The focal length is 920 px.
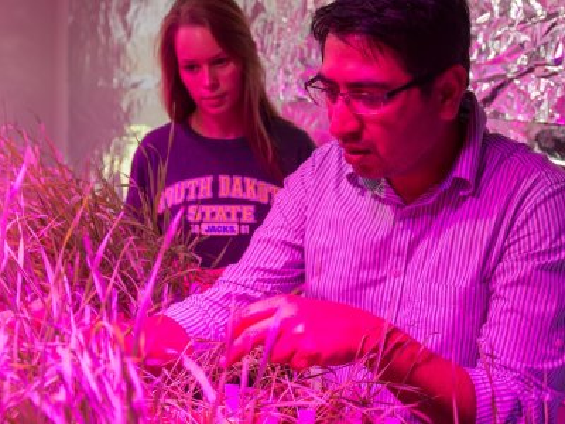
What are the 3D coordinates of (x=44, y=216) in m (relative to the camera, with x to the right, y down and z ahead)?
(-0.27, 0.01, 1.05)

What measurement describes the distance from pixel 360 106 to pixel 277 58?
1583 millimetres

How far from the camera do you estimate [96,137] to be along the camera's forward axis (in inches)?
172

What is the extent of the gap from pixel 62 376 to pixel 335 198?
32.6 inches

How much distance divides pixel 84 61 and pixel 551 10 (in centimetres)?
326

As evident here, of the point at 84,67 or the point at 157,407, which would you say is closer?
the point at 157,407

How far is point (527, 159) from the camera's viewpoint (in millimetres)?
1182

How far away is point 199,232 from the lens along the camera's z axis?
69.3 inches

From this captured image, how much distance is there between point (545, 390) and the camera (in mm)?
874

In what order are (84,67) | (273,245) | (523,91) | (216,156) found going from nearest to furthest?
(273,245) < (523,91) < (216,156) < (84,67)

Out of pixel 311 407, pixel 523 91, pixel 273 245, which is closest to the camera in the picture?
pixel 311 407

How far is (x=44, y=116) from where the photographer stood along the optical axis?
15.2 ft

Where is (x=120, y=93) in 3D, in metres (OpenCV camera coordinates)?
(-0.72, -0.53, 4.11)

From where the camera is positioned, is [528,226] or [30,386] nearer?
[30,386]

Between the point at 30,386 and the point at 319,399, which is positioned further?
the point at 319,399

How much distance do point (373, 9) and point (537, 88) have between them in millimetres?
568

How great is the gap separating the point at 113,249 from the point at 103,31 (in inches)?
131

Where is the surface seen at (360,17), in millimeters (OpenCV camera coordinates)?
(96, -237, 1116)

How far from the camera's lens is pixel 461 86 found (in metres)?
1.18

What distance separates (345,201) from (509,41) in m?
0.55

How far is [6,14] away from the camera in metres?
4.36

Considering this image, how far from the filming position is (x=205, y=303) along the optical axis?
1098mm

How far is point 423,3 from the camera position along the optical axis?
3.71 ft
